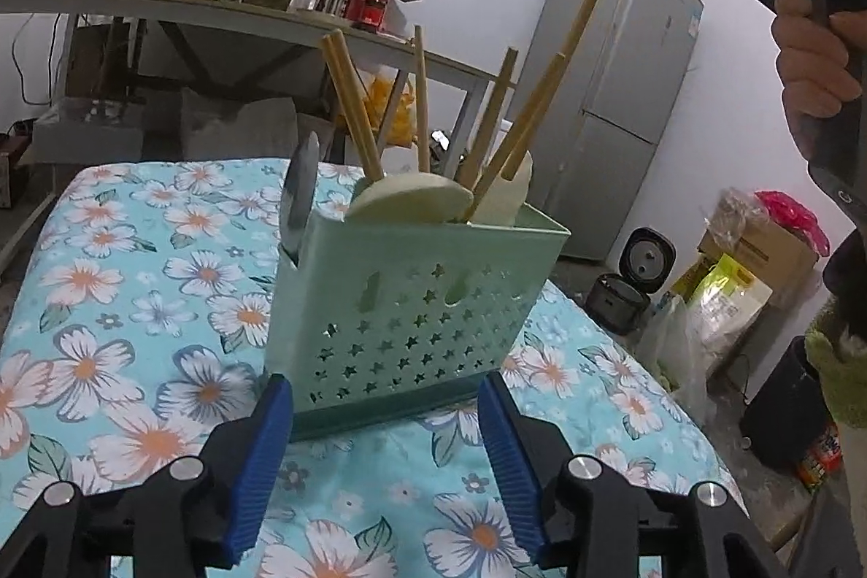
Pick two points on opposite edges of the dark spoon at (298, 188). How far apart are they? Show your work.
Physical size ≈ 6.2 cm
Opposite edges: (287, 253), (309, 133)
Size in pixels = sqrt((309 - 287)^2 + (253 - 133)^2) = 122 px
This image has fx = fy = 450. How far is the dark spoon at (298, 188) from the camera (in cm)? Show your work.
Depth = focal length * physical size / size in pixels = 450 * 6.2 / 122 = 22.9 cm
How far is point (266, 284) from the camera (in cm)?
37.2
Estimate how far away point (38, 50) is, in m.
1.300
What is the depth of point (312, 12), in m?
1.093
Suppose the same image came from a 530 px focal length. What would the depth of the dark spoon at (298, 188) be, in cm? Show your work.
Depth = focal length * physical size / size in pixels = 530 * 6.2 / 122 = 26.9 cm
